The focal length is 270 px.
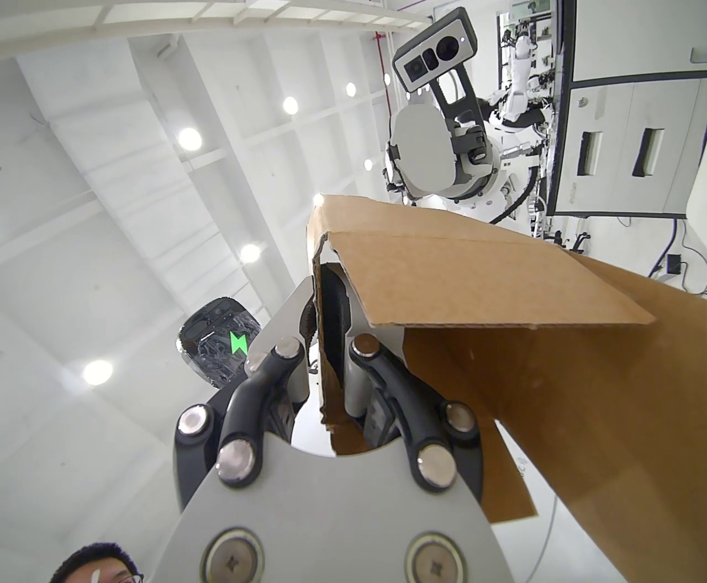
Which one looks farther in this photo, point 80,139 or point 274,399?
point 80,139

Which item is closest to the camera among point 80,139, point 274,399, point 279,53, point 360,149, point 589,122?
point 274,399

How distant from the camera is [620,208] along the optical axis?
0.68m

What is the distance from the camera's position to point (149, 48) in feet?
11.69

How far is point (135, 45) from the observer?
340.5 centimetres

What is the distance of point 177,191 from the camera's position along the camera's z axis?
12.450ft

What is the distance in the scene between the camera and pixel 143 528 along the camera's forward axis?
3.15 metres

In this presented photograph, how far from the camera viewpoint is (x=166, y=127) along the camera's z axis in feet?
12.36

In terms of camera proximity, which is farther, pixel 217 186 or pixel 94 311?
pixel 217 186

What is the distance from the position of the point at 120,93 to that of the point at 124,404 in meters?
4.18

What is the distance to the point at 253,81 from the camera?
409.7cm

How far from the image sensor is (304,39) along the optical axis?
4535 mm

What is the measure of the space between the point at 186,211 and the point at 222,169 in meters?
0.87

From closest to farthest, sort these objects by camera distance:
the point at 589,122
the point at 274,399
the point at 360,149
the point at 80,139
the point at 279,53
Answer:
1. the point at 274,399
2. the point at 589,122
3. the point at 80,139
4. the point at 279,53
5. the point at 360,149

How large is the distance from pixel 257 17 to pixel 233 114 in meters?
1.67

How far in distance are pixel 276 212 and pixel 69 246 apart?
2.68 meters

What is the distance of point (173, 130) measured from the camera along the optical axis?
3825 mm

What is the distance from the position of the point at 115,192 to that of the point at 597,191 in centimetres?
467.0

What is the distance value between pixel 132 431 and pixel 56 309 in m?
1.79

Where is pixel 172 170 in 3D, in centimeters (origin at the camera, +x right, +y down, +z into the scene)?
(-250.9, -159.9, 375.8)

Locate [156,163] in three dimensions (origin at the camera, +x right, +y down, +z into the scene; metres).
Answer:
(-2.665, -1.657, 3.628)

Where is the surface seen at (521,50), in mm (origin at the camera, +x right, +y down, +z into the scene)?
(935, -1216, 1275)

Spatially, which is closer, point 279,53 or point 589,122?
point 589,122
